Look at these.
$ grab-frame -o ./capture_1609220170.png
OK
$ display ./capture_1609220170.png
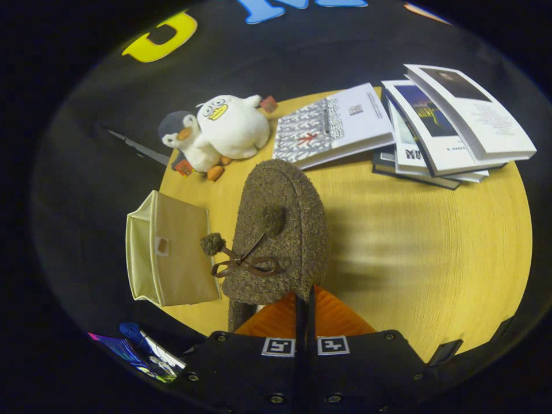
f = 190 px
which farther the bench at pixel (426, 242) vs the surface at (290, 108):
The surface at (290, 108).
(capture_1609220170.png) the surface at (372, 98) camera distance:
250 millimetres.
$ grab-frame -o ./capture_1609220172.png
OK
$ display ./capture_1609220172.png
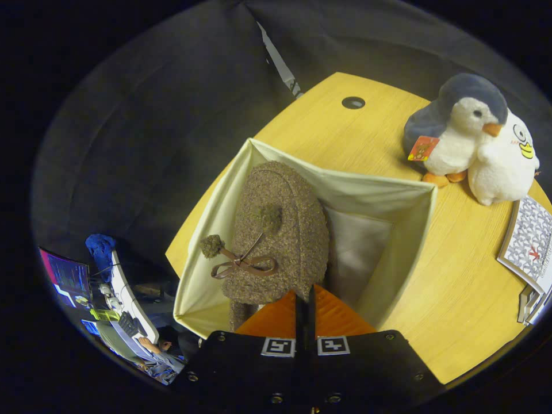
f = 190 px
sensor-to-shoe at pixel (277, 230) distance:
146 millimetres.
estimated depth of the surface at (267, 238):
148 millimetres.
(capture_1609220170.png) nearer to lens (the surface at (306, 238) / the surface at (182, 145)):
The surface at (306, 238).
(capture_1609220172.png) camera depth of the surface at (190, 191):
810 millimetres.
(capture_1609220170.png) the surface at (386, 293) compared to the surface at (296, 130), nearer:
The surface at (386, 293).
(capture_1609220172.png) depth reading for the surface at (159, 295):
922 millimetres.
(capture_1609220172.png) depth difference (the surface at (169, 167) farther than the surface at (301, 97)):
238 millimetres.
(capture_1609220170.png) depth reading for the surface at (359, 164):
324 millimetres.
